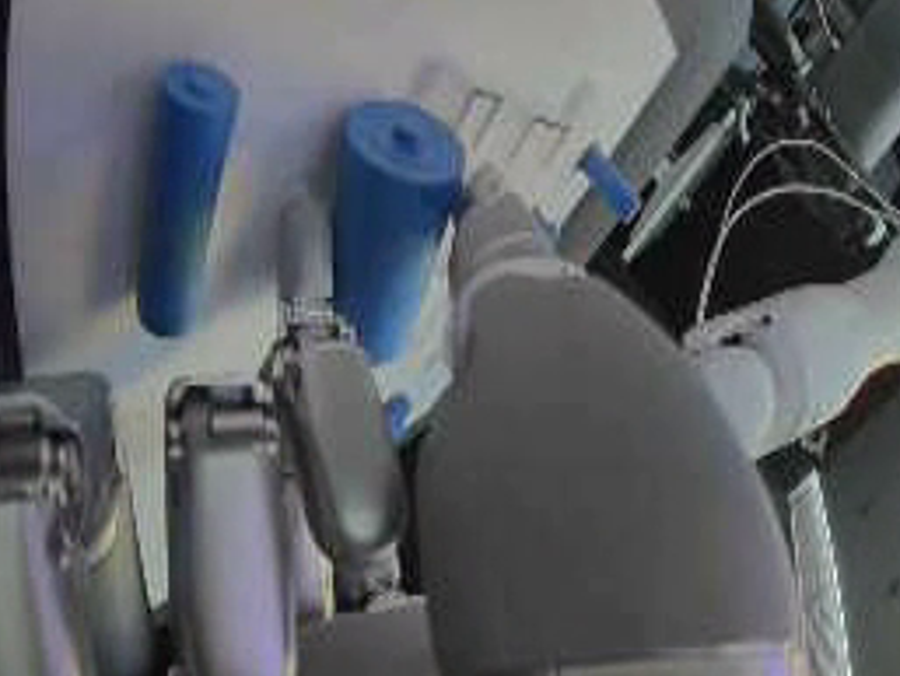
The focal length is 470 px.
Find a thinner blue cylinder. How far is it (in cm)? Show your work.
Pixel: (180, 194)
Edges: (163, 333), (201, 66)
Apparent size = √((201 − 163)² + (333 − 66)²) = 270 px
Actual size ≈ 4.7 cm
Distance = focal length × actual size / apparent size = 470 × 4.7 / 270 = 8.2 cm
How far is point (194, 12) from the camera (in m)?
0.070
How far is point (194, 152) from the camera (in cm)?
7.4
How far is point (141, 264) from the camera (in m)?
0.089
